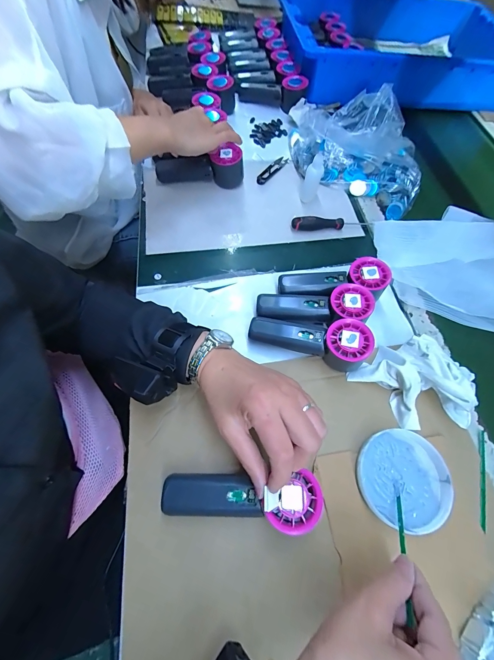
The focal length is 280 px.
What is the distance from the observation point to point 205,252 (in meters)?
0.464

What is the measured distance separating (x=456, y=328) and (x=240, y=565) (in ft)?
1.410

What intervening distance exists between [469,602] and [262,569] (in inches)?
8.19

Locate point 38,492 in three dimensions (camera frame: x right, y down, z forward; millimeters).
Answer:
(-158, 123, 224)

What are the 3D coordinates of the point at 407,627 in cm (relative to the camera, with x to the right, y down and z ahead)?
(12.3, 22.6, 22.0)

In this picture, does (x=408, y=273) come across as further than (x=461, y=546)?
Yes

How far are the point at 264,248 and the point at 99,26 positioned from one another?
41.6 cm

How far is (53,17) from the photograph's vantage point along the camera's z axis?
1.059 ft

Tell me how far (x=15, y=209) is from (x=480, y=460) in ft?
2.004

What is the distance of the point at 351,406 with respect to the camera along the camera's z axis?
1.193 feet

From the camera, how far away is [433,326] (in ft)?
1.383

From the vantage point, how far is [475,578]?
0.955ft

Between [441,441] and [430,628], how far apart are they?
19.5 centimetres

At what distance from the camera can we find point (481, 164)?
2.117 ft

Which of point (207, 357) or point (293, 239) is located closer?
point (207, 357)

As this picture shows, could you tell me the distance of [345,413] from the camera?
0.359m

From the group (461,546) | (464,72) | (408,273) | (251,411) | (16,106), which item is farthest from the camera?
(464,72)

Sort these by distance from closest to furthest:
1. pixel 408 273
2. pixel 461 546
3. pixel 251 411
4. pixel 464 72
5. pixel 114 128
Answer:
pixel 251 411 < pixel 461 546 < pixel 114 128 < pixel 408 273 < pixel 464 72

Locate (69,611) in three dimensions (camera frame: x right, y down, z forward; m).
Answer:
(-0.202, 0.321, 0.341)

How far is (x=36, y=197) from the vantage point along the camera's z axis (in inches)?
12.05

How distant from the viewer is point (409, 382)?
0.339 metres

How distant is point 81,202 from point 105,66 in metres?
0.299

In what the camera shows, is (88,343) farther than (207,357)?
Yes
